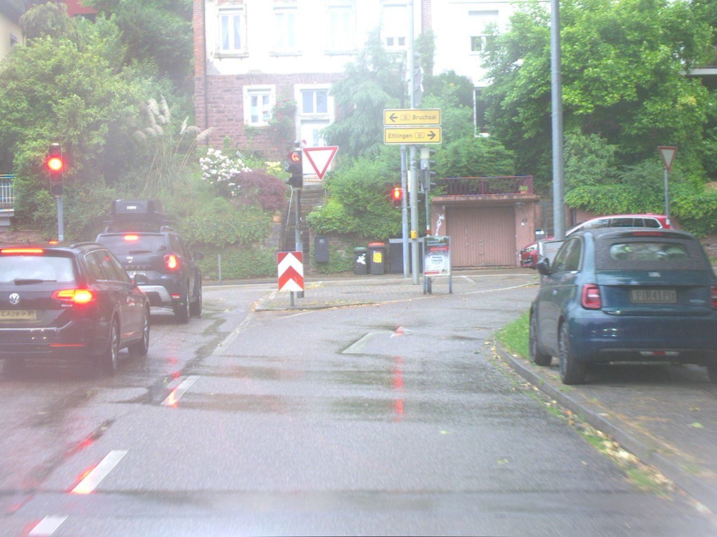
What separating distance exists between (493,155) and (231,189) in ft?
30.4

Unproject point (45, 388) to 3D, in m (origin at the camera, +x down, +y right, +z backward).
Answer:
(1.22, -3.19, -15.63)

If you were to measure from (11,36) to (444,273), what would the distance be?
34.7m

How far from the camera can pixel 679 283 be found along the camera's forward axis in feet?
47.2

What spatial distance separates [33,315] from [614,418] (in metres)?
6.57

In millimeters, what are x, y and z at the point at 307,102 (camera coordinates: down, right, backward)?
(-6358, -1954, -59159)

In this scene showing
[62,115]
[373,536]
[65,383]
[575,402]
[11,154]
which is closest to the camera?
[373,536]

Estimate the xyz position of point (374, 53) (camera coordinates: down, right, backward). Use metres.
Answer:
(-7.93, 0.61, -56.70)

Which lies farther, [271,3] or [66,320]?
[271,3]

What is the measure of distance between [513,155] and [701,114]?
6.65 m

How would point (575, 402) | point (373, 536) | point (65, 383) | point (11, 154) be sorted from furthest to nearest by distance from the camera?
point (11, 154), point (65, 383), point (575, 402), point (373, 536)

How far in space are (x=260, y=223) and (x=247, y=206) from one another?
1.02 metres

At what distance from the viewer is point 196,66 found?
68673 millimetres

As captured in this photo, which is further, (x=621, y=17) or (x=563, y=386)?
(x=621, y=17)

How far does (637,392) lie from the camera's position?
46.1 ft

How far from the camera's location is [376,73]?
5647 cm

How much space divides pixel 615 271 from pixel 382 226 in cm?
3726

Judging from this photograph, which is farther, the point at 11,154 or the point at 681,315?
the point at 11,154

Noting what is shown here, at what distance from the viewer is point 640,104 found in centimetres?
5300

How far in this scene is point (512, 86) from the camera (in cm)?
5525

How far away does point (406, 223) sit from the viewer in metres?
51.7

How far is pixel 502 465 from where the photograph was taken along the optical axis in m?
10.1

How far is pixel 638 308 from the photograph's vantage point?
47.1ft
